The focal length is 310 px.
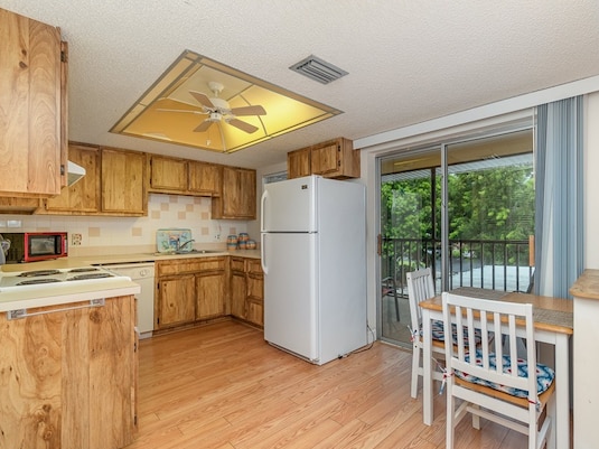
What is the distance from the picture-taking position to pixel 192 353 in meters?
3.21

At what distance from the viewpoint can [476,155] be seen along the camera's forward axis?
8.80 ft

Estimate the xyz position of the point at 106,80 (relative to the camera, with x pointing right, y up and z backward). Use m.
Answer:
(-1.21, 0.91, -2.11)

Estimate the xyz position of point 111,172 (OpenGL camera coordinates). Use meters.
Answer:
(-2.12, 0.58, -3.78)

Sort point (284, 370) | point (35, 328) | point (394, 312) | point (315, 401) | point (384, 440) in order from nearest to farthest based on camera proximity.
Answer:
point (35, 328) → point (384, 440) → point (315, 401) → point (284, 370) → point (394, 312)

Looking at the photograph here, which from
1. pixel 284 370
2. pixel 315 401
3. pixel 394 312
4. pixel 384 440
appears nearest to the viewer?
pixel 384 440

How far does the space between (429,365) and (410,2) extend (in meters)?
1.92

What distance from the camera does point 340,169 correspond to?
3280 mm

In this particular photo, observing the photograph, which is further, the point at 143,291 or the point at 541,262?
the point at 143,291

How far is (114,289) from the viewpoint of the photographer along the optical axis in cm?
169

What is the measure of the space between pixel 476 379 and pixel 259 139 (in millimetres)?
2850

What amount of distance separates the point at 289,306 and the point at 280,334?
341 mm

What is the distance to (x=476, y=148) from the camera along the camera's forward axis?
8.80 ft

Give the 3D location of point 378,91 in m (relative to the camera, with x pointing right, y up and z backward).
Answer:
(0.56, 0.92, -2.16)

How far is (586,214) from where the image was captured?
6.36ft

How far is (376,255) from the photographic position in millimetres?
3409

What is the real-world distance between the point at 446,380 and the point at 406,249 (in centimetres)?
169

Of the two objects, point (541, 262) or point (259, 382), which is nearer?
point (541, 262)

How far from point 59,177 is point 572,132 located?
3.01 meters

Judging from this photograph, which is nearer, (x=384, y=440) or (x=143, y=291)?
(x=384, y=440)

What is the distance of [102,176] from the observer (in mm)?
3725

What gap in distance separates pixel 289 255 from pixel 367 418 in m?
1.54

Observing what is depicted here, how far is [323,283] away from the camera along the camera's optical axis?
2.89 m
